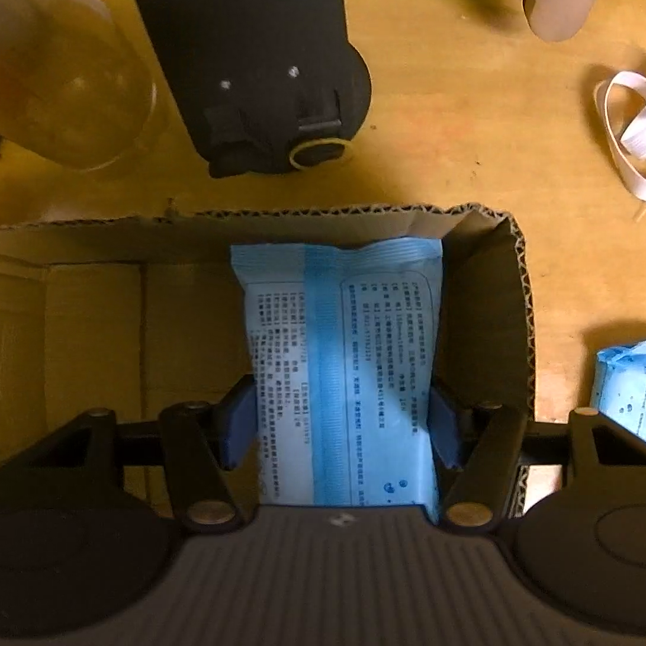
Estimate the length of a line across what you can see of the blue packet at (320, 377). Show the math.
True size ~ 5.2 cm
Edge pixels: (255, 377), (430, 377)
Size in pixels = 430 - 255 = 175 px
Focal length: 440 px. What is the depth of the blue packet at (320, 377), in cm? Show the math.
Depth = focal length * true size / size in pixels = 440 * 5.2 / 175 = 13.1 cm
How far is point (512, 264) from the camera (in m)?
0.13
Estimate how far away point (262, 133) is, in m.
0.16
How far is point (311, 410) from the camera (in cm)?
12.6
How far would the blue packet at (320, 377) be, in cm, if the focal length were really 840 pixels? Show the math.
Depth = focal length * true size / size in pixels = 840 * 5.2 / 175 = 25.0 cm
